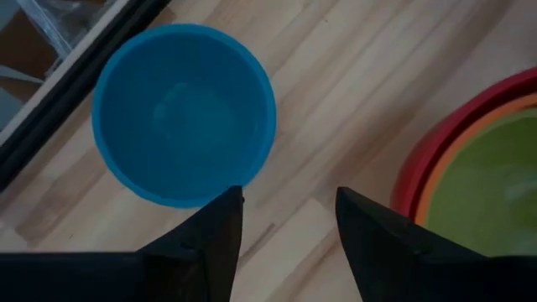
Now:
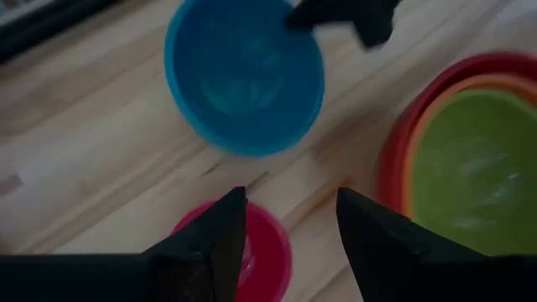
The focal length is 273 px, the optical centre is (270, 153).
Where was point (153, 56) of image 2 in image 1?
hidden
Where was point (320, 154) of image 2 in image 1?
[327, 196]
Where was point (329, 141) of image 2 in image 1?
[334, 179]
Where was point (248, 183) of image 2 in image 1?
[255, 240]
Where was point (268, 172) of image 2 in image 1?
[273, 225]
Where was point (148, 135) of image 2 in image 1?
[150, 214]
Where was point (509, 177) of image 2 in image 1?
out of view
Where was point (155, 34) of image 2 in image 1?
hidden
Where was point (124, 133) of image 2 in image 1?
[129, 216]
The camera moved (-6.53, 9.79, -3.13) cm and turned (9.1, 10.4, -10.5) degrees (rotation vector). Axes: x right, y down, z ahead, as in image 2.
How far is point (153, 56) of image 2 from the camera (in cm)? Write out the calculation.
Same point in image 1: hidden, so can't triangulate
Depth by eye ~ 29.0 cm
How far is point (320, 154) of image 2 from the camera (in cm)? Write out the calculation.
Same point in image 1: (327, 196)
Lens distortion: small
Without the rotation = (327, 196) rotated by (-9.1, -10.4, 10.5) degrees = (265, 246)
Disparity in y = 246 - 154 = 92 px
Pixels from centre = 246 - 153 = 93 px
Depth = (focal length * move down - pixels from centre * move ahead) / disparity = (273 * 9.79 - 93 * (-3.13)) / 92 = (2672.67 - (-291.09)) / 92 = 2963.76 / 92 = 32.2 cm
